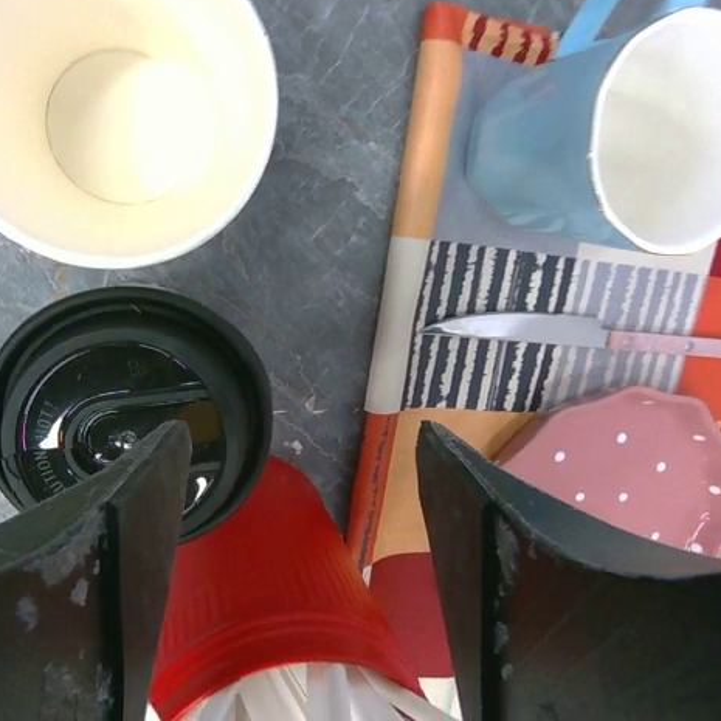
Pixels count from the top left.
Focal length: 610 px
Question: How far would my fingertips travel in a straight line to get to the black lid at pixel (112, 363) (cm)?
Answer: 6.3

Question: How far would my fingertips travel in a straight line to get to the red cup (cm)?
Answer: 8.8

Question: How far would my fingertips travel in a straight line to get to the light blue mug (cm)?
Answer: 20.0

